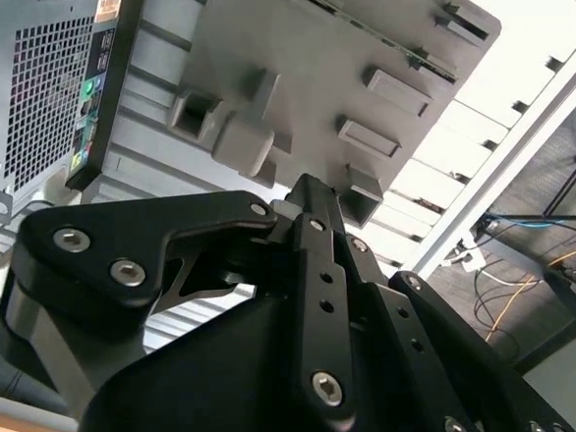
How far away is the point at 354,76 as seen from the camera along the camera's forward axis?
1.071 feet

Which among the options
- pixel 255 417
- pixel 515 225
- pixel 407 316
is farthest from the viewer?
pixel 515 225

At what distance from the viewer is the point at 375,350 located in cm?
9.0

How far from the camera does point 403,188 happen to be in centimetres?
38.9

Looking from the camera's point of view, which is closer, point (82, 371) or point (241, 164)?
point (82, 371)

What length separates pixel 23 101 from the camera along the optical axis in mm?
223

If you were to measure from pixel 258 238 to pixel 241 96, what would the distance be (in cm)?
25.5

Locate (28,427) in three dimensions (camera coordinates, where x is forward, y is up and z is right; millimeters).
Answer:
(823, -455, -556)

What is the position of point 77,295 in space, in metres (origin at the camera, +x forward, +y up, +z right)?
(0.068, -0.014, -0.037)

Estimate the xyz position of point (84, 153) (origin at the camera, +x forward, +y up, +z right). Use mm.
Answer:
(350, 57, -185)

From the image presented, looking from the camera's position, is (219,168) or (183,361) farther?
(219,168)

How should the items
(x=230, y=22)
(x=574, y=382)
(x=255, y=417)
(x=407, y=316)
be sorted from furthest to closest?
(x=574, y=382) → (x=230, y=22) → (x=407, y=316) → (x=255, y=417)

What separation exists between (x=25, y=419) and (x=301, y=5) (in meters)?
0.993

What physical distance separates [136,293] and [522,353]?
81.61 inches

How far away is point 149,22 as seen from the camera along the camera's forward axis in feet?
1.041

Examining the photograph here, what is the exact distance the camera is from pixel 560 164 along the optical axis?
1227 millimetres

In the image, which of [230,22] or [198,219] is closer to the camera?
[198,219]

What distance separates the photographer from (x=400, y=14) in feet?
0.987

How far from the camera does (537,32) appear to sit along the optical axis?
312mm

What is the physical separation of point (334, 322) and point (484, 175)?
352 mm

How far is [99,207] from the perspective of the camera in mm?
85

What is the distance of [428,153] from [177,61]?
0.242m

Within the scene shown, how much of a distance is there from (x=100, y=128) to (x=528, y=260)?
1481 millimetres
